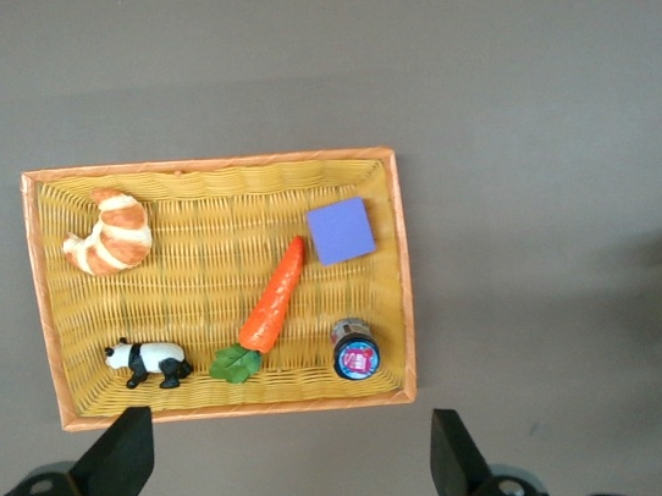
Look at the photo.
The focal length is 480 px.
depth at point 475,420	60.3 cm
range to point 346,479	59.9 cm
straight-line distance point 346,479 to point 506,478	54.7 cm
point 381,335 distance to camera	56.0 cm
point 26,136 or point 506,478 farther away	Point 26,136
d(point 381,335, point 1,194)	47.7 cm
point 1,194 distance from lens	54.6 cm
true distance point 20,254 to point 26,136	13.9 cm
